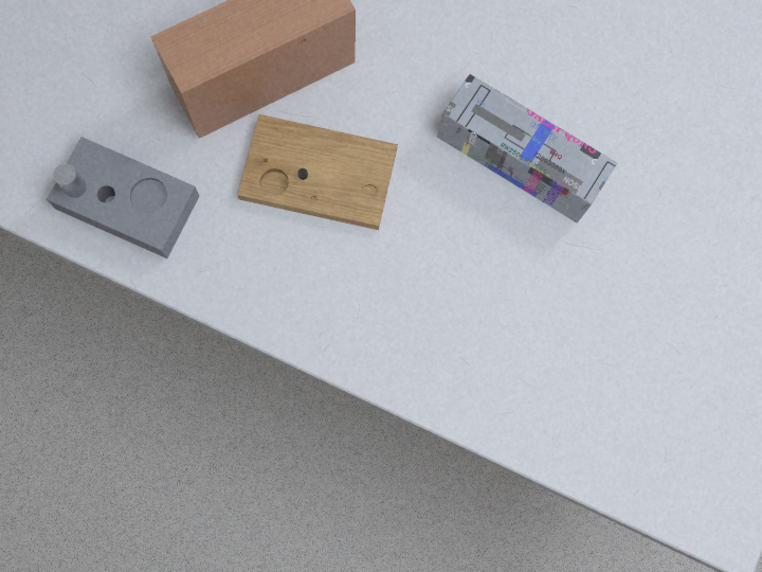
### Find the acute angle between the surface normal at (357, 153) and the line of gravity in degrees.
0

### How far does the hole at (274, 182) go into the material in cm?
1.0

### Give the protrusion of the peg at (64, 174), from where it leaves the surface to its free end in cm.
4.0

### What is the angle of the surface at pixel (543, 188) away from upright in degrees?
0

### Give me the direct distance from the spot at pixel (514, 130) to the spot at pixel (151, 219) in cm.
38.5

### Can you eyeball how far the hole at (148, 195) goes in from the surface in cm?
0.6

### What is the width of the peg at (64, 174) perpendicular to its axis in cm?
2.3

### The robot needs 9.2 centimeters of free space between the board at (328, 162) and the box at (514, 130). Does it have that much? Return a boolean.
false

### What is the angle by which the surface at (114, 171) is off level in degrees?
0

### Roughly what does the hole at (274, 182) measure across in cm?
3.1

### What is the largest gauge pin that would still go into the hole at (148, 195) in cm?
3.8

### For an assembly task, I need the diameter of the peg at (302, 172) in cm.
1.1

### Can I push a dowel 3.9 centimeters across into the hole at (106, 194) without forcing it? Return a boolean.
false

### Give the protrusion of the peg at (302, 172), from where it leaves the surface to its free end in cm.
0.7

